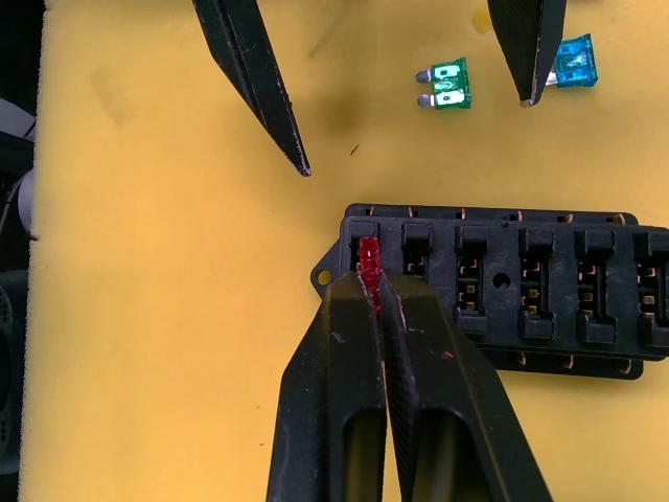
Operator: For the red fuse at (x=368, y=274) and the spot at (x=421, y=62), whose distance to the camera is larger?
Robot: The spot at (x=421, y=62) is farther.
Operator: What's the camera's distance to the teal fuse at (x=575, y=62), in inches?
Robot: It's roughly 5.6in from the lens.
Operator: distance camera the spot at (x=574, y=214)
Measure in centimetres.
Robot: That's 13.1cm.
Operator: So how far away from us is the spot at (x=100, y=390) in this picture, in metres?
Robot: 0.147m or so.
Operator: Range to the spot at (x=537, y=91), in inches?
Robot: Roughly 4.6in from the viewpoint.
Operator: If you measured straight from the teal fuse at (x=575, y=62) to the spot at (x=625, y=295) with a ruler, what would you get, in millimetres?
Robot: Somewhere around 85mm.
